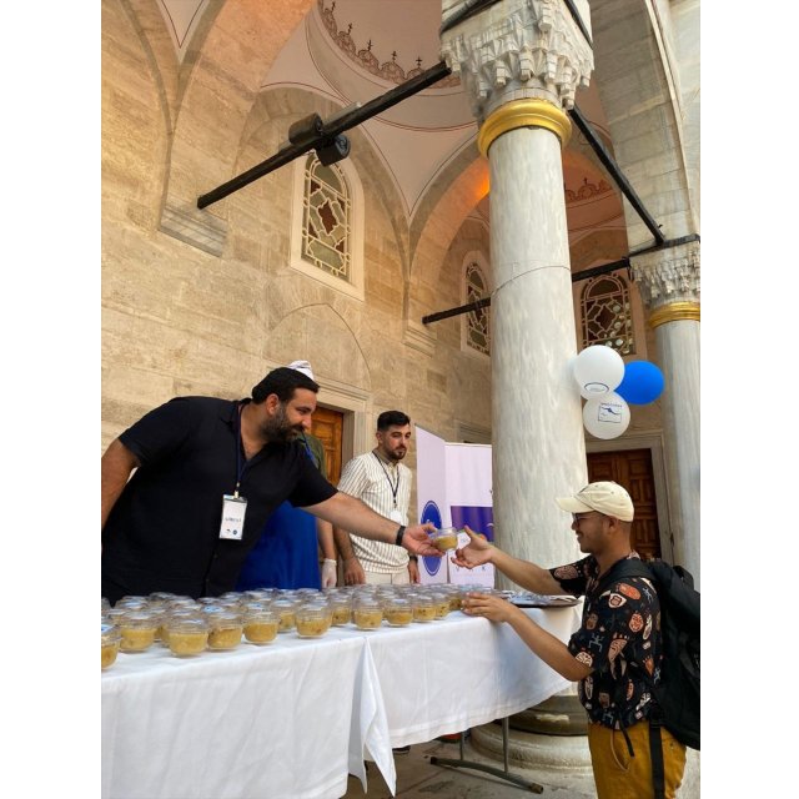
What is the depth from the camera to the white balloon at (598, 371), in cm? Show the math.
Opposite edges: (597, 344), (597, 398)
Real span parallel to the image plane ≈ 30.6 cm
Span in the image = 398 − 344 = 54 px
Focal length ≈ 730 px
Depth = focal length × real span ÷ span in the image = 730 × 30.6 ÷ 54 = 413.7 cm
